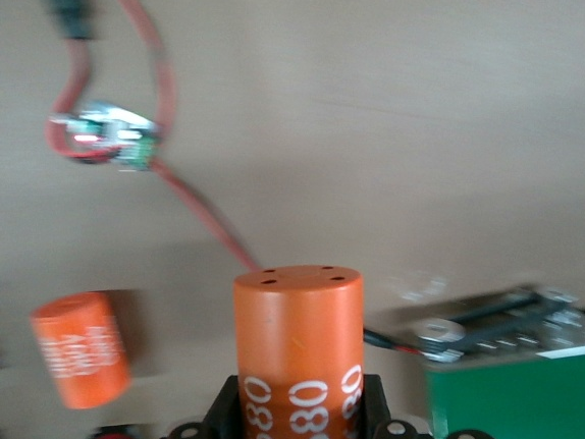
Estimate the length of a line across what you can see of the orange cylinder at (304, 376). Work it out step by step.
Actual size ≈ 4.1 cm
Endpoints: (238, 376), (362, 376)
Size in pixels = 362 − 238 = 124 px
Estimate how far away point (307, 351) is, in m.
0.118
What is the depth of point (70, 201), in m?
0.301
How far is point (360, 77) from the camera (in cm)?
28.1
